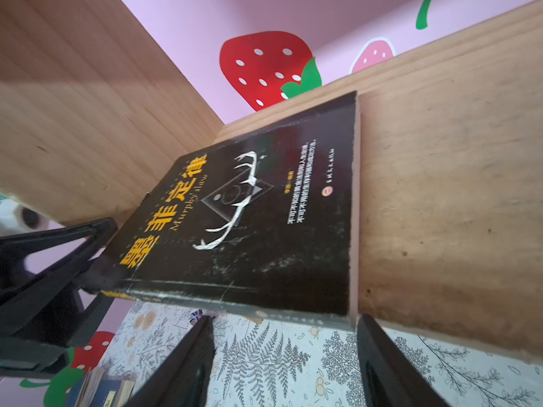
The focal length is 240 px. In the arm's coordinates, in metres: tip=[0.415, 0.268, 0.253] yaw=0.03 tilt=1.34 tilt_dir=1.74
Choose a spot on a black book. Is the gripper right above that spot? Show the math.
Black book: pixel (240, 239)
Spot straight below the gripper: (282, 330)
Gap right in the picture ≈ -0.025 m
Gap up in the picture ≈ 0.051 m
Picture right, in the arm's axes = (cos(yaw), sin(yaw)) = (cos(0.03), sin(0.03)) = (1.000, 0.030)
Picture up, in the arm's axes = (-sin(yaw), cos(yaw)) = (-0.030, 1.000)
Move = gap right · picture right + gap up · picture up = -0.025 · (1.000, 0.030) + 0.051 · (-0.030, 1.000) = (-0.027, 0.050) m
New position = tip + move = (0.415, 0.268) + (-0.027, 0.050) = (0.388, 0.318) m
Length of the move = √((-0.027)² + 0.050²) = 0.057 m
Lined up (within 0.02 m)? 0.057 ≥ 0.02, so no
